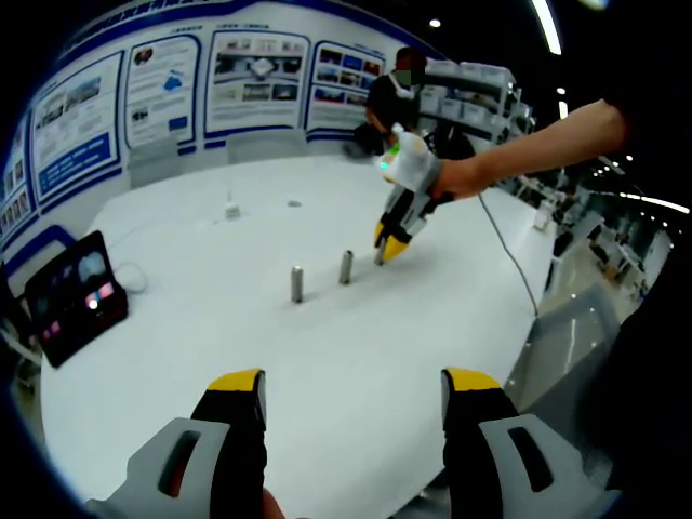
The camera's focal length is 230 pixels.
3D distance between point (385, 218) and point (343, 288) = 5.3 inches
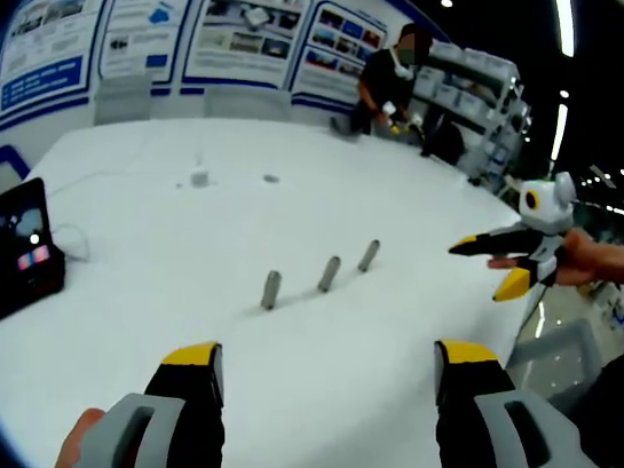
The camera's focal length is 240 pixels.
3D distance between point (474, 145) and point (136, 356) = 109.1 inches
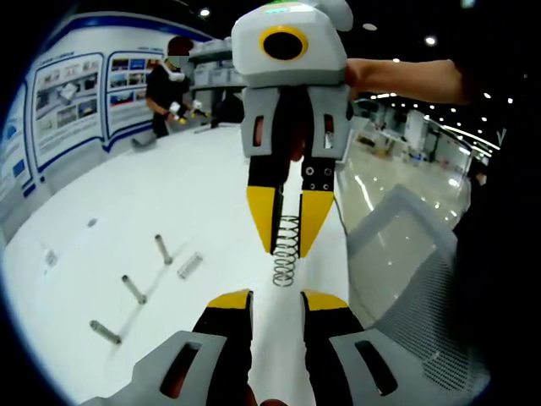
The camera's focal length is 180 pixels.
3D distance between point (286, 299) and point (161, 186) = 18.4 inches
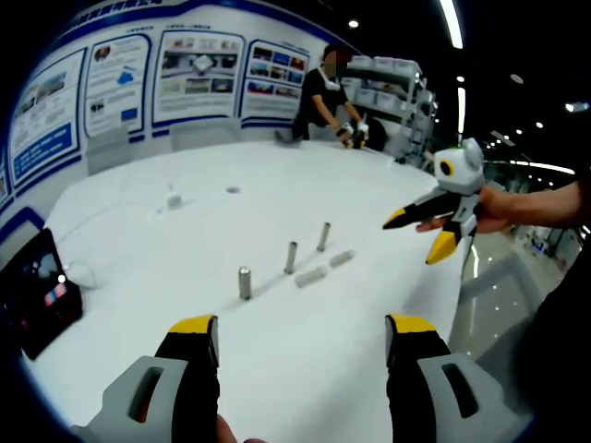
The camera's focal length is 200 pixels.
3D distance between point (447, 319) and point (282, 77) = 108.6 inches
